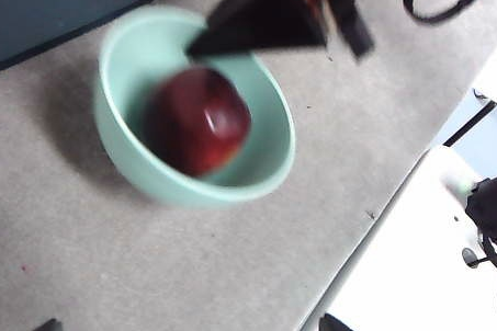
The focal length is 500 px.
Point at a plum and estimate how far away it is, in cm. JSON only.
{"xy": [201, 121], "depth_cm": 28.6}
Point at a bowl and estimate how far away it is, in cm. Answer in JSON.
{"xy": [196, 187], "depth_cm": 27.0}
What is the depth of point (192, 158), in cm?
29.3
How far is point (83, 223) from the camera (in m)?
0.302
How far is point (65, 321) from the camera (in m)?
0.275
